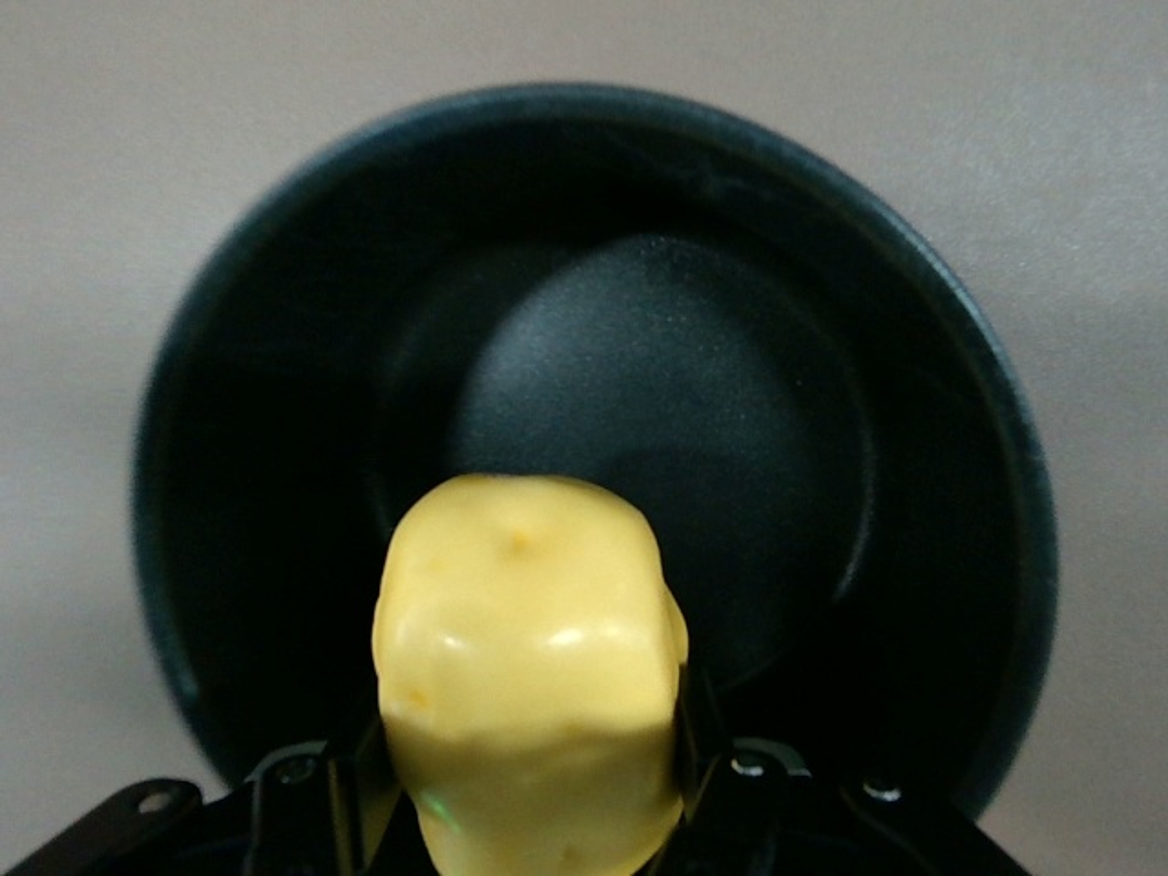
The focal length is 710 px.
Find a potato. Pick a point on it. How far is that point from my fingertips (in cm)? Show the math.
Where the fingertips would meet: pixel (541, 698), depth ~ 16.4 cm
Potato: pixel (530, 667), depth ~ 12.7 cm
Ahead = object depth - fingertip depth = 12.7 - 16.4 = -3.7 cm
Right of the fingertips ~ 0.0 cm
Down from the fingertips ~ -1.9 cm
Distance = sqrt(ahead**2 + right**2 + down**2) = sqrt((-3.7)**2 + 0.0**2 + (-1.9)**2) = 4.2 cm
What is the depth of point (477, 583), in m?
0.131
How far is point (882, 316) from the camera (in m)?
0.167
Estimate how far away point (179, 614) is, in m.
0.146
